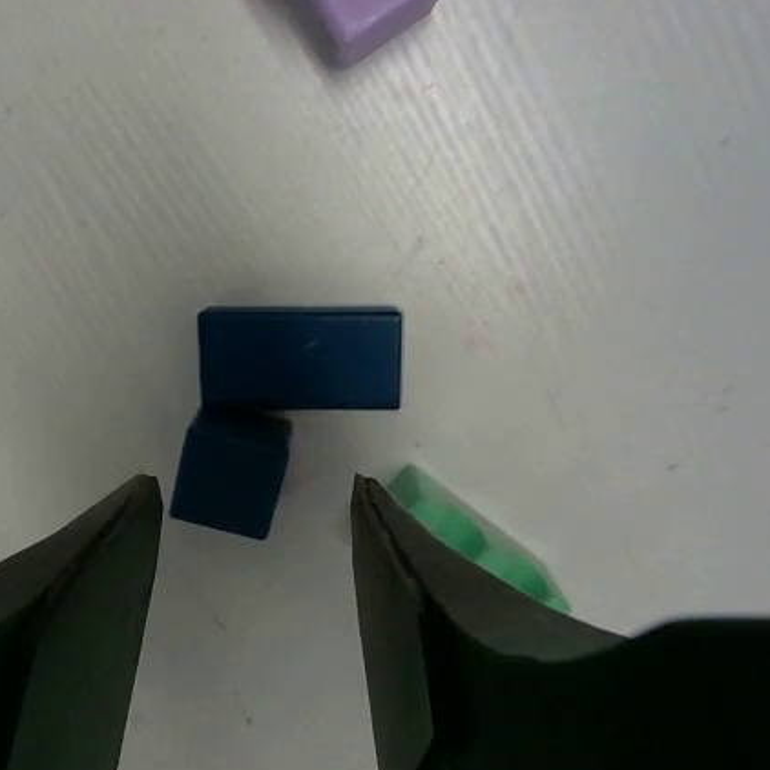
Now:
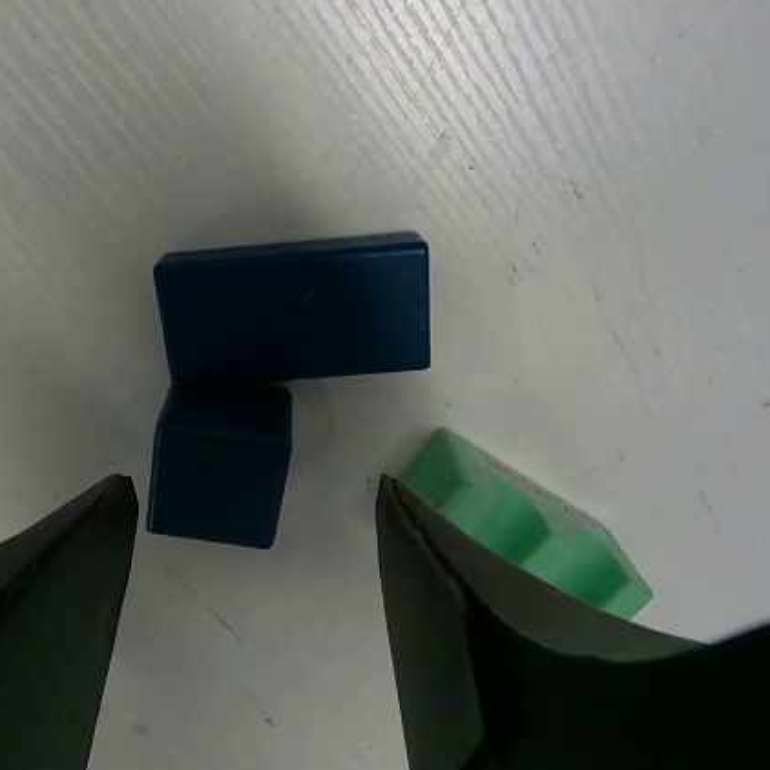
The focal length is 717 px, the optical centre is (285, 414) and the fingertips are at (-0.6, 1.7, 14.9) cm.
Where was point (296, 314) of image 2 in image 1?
[301, 358]
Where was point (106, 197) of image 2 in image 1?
[167, 261]
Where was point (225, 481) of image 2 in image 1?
[234, 478]
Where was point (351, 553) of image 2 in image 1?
[329, 563]
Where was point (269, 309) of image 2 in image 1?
[280, 352]
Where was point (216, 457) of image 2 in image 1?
[229, 458]
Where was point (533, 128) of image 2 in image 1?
[487, 238]
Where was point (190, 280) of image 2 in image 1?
[224, 324]
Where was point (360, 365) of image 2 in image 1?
[347, 401]
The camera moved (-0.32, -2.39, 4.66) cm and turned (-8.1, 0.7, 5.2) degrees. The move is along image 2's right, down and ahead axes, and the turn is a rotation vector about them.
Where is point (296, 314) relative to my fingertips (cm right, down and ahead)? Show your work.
In image 1: (301, 358)
Lens distortion: small
Corrected for the turn = (301, 358) rotated by (8.1, -0.7, -5.2) degrees = (283, 253)
Disparity in y = 253 - 314 = -61 px
Pixels from centre = 253 - 414 = -161 px
Depth = (focal length × move down - pixels from centre × move ahead) / disparity = (717 × (-2.39) - (-161) × 4.66) / (-61) = (-1713.63 - (-750.26)) / (-61) = -963.37 / (-61) = 15.8 cm
Right of the camera = (x - centre x) × depth / focal length = (296 - 285) × 15.8 / 717 = 0.2 cm
Down from the camera = (y - centre y) × depth / focal length = (314 - 414) × 15.8 / 717 = -2.2 cm
Offset = (right, down, depth) - fingertips = (0.2, -2.2, 15.8) - (-0.6, 1.7, 14.9) = (0.8, -3.9, 0.9) cm
Between the fingers? no
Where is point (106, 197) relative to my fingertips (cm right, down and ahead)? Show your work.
In image 1: (167, 261)
Lens distortion: small
Corrected for the turn = (167, 261) rotated by (8.1, -0.7, -5.2) degrees = (134, 163)
Disparity in y = 163 - 197 = -34 px
Pixels from centre = 163 - 414 = -251 px
Depth = (focal length × move down - pixels from centre × move ahead) / disparity = (717 × (-2.39) - (-251) × 4.66) / (-34) = (-1713.63 - (-1169.66)) / (-34) = -543.97 / (-34) = 16.0 cm
Right of the camera = (x - centre x) × depth / focal length = (106 - 285) × 16.0 / 717 = -4.0 cm
Down from the camera = (y - centre y) × depth / focal length = (197 - 414) × 16.0 / 717 = -4.8 cm
Offset = (right, down, depth) - fingertips = (-4.0, -4.8, 16.0) - (-0.6, 1.7, 14.9) = (-3.4, -6.5, 1.1) cm
Between the fingers? no
